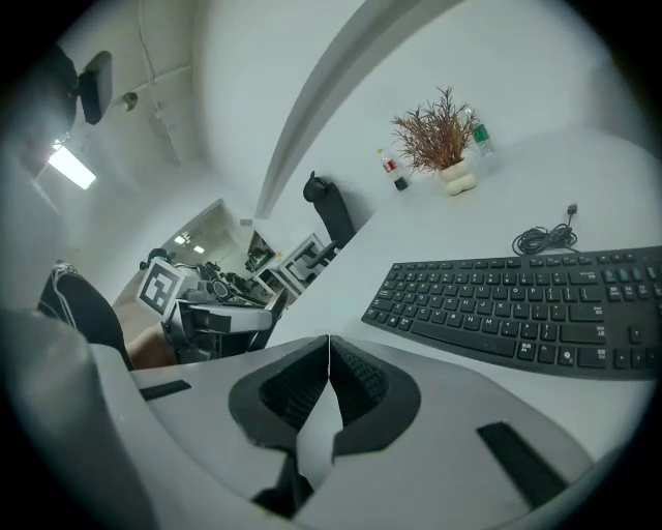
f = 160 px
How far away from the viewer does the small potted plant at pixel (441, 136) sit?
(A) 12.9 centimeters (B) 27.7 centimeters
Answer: (B) 27.7 centimeters
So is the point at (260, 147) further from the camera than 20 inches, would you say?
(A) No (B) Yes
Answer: (B) Yes
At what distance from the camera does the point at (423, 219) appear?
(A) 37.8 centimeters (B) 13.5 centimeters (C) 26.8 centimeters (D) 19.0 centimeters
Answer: (A) 37.8 centimeters
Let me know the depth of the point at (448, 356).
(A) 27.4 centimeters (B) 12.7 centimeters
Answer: (B) 12.7 centimeters
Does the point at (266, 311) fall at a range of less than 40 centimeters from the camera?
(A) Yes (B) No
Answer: (A) Yes
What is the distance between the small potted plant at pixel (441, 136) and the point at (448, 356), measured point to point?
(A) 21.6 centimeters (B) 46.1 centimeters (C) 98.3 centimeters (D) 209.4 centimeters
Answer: (B) 46.1 centimeters
